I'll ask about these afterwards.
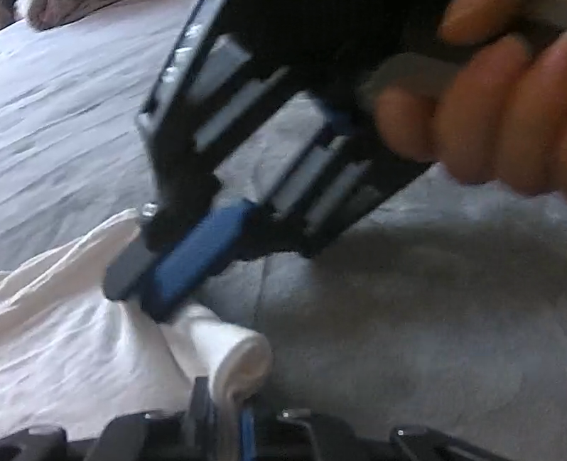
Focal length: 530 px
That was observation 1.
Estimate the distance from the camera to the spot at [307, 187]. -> Close to 21.6 centimetres.
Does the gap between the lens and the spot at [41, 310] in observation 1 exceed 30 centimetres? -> no
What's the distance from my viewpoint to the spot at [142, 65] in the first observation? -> It's roughly 53.7 centimetres from the lens.
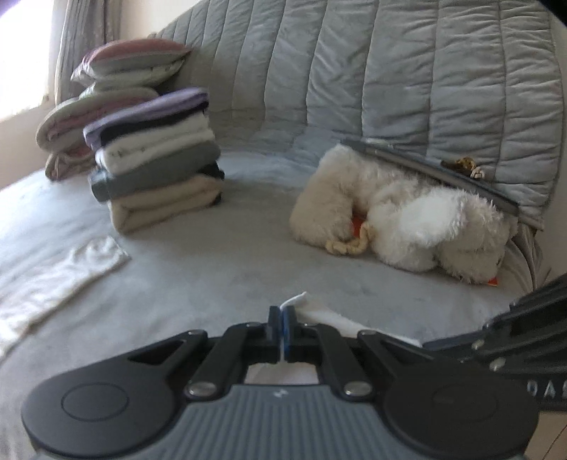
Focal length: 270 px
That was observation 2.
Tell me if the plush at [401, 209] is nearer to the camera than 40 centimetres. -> yes
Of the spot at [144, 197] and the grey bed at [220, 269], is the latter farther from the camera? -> no
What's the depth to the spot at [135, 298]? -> Close to 23.5 centimetres.
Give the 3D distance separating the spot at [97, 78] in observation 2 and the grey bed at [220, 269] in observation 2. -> About 99.5 centimetres.
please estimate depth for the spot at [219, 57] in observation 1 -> 17.0 centimetres, roughly.
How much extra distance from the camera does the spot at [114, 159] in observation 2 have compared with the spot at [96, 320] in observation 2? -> About 9.5 centimetres further away.
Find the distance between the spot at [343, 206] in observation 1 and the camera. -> About 21.7 centimetres.
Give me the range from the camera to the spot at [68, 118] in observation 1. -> About 45.0 centimetres from the camera.
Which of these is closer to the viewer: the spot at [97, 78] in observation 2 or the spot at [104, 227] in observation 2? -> The spot at [104, 227] in observation 2, I think.
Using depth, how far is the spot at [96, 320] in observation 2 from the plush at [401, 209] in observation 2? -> Just about 34.3 centimetres.
